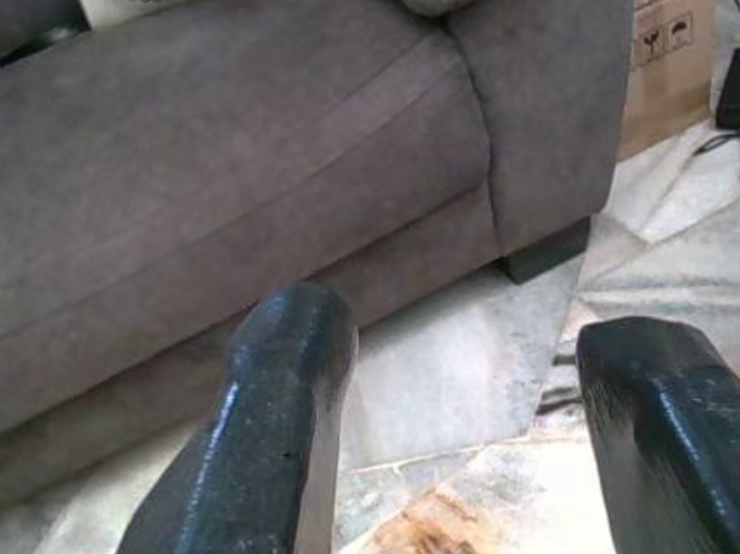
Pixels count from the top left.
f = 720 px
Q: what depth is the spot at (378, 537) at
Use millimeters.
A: 764
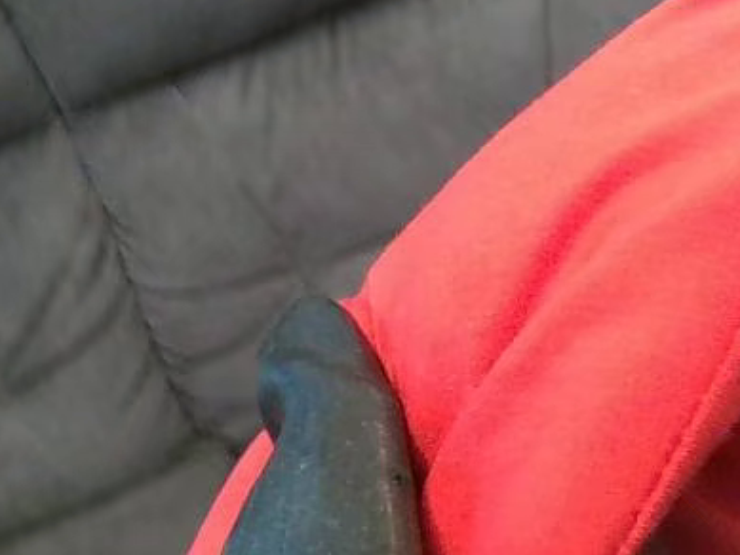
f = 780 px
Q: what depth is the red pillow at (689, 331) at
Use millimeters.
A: 58
